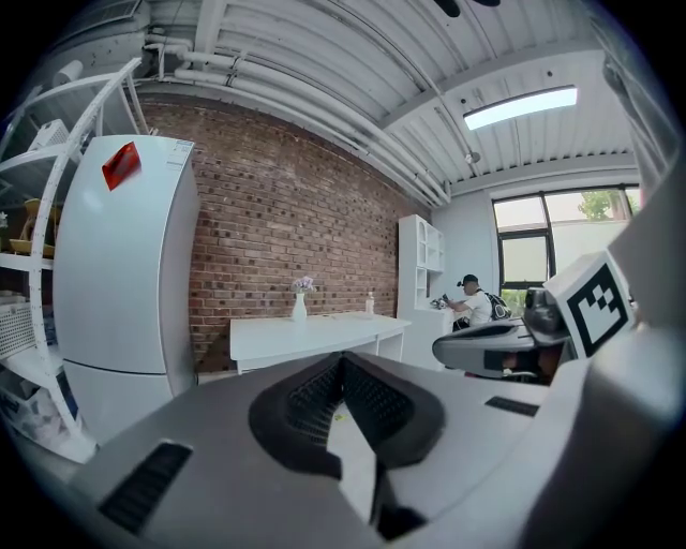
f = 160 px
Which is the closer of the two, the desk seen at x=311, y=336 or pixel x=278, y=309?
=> desk seen at x=311, y=336
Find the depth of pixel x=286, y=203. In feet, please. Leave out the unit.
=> 3.9
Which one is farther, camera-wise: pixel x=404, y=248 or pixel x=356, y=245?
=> pixel x=404, y=248
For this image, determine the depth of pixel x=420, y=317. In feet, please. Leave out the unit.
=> 5.6
